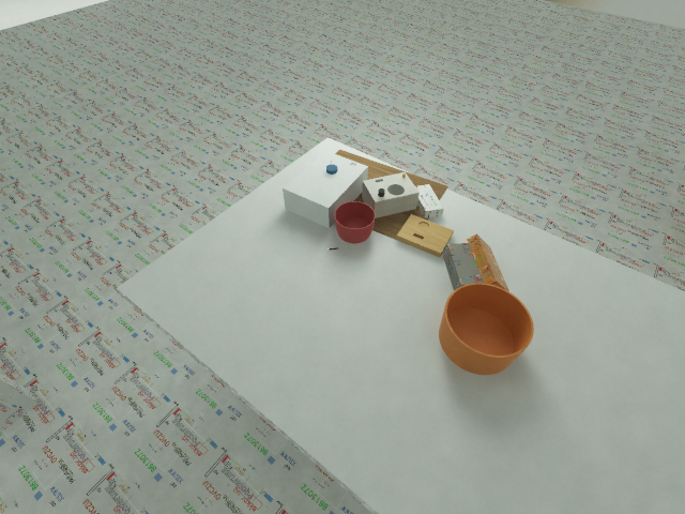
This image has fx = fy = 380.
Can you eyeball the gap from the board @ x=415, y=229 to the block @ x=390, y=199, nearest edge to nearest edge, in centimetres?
3.0 cm
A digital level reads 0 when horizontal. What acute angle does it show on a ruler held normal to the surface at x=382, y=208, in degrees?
0 degrees
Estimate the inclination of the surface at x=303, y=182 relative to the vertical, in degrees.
90 degrees
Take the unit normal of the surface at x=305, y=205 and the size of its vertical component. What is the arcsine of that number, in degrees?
1 degree
